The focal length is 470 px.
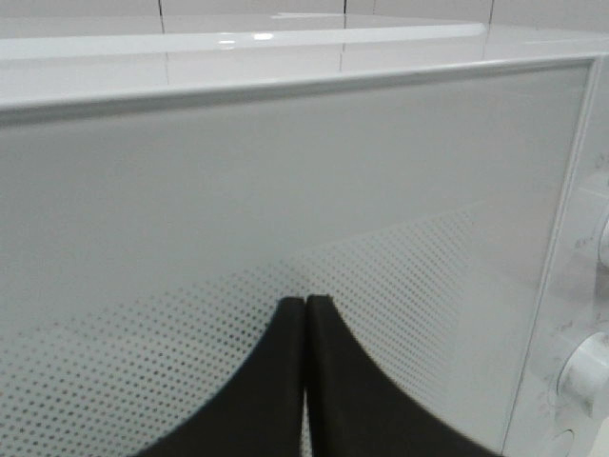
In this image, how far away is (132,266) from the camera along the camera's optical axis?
0.102m

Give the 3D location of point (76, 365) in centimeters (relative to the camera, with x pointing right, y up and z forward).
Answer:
(-4.9, -3.4, 10.3)

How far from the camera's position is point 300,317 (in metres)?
0.104

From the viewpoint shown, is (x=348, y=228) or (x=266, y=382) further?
(x=348, y=228)

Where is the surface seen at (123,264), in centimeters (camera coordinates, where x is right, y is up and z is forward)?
(-3.8, -1.2, 10.1)

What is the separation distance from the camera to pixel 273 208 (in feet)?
0.380

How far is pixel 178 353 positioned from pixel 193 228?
0.105 ft

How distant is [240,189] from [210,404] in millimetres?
51

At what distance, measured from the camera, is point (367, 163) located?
12.7 cm

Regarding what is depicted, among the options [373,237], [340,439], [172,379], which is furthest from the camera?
[373,237]

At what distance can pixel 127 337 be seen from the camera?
0.349ft

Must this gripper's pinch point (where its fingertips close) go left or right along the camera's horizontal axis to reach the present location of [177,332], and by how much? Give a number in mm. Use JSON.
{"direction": "left", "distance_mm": 30}

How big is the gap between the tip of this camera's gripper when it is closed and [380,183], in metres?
0.045

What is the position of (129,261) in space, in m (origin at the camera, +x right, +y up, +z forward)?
(-0.037, -0.012, 0.101)

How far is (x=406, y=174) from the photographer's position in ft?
0.445

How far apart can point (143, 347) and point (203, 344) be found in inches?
0.57

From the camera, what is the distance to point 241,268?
0.116 metres

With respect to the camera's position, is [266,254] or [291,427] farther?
[266,254]

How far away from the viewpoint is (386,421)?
0.219 ft

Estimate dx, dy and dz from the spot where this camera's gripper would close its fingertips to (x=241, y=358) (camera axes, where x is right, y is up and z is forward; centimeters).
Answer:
(-1.6, -0.8, 0.3)

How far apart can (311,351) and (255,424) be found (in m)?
0.030

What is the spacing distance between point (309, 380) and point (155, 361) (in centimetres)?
3.9

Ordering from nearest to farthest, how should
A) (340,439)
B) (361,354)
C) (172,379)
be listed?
(340,439)
(361,354)
(172,379)

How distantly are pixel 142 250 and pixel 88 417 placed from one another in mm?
41

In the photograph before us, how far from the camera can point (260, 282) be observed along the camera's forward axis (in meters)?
0.120
